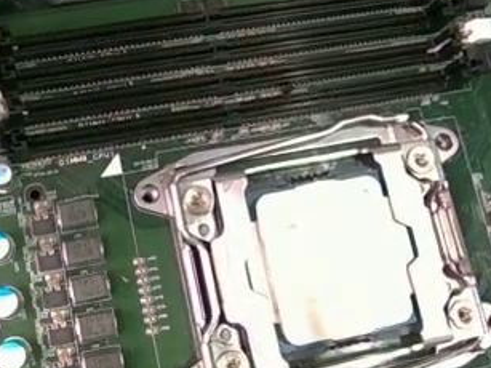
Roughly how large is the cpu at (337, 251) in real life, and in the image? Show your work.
Real size ≈ 4.4 cm
Edges: (321, 180), (357, 334)
Apparent size = √((357 - 321)² + (334 - 180)²) = 158 px
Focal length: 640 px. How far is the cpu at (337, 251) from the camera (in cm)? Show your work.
Distance = focal length · real size / apparent size = 640 · 4.4 / 158 = 17.8 cm
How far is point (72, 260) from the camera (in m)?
0.173
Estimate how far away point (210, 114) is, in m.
0.190
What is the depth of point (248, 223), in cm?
18.0
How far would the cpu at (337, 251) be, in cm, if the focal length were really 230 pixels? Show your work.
Distance = focal length · real size / apparent size = 230 · 4.4 / 158 = 6.4 cm
